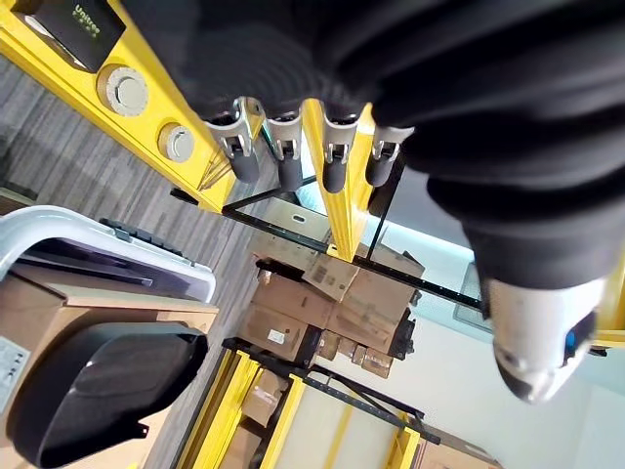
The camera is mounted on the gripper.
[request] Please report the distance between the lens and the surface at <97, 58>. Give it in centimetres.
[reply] 46.6 cm.
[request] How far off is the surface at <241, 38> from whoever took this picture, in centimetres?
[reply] 6.5 cm.
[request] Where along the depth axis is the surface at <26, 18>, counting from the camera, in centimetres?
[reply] 38.0 cm.
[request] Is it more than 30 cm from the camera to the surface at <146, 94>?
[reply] Yes.
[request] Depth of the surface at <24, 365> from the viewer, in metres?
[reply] 0.276 m.
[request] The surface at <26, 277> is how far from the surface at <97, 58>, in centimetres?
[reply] 37.2 cm.
